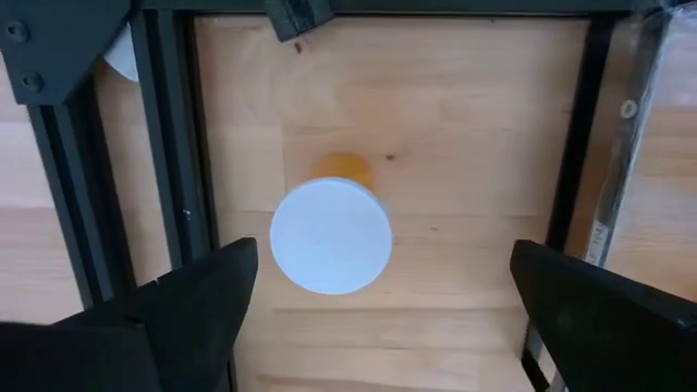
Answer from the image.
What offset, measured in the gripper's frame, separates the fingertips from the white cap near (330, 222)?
1.8 cm left, 0.4 cm up, 2.0 cm forward.
